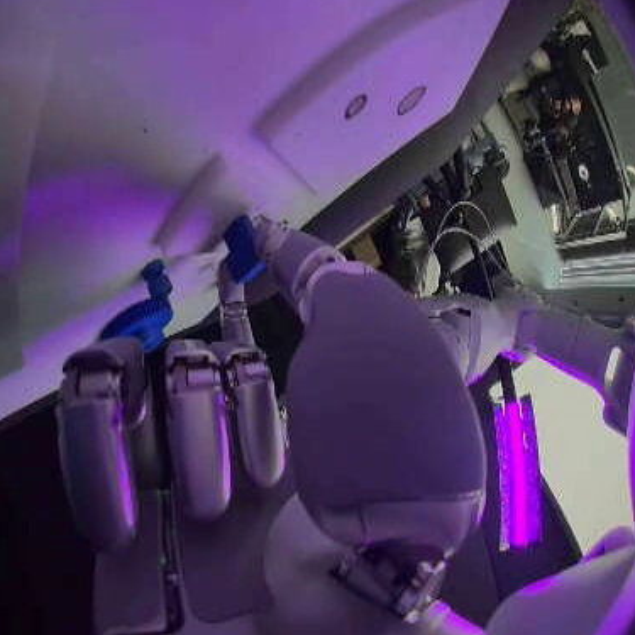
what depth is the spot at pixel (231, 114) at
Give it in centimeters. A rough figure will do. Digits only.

6

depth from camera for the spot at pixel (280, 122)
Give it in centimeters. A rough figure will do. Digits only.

8

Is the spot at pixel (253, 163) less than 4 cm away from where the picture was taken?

No.

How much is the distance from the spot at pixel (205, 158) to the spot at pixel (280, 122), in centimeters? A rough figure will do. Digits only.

3

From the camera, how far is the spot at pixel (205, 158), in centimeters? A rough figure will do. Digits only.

7

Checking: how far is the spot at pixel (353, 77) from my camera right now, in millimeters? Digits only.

72

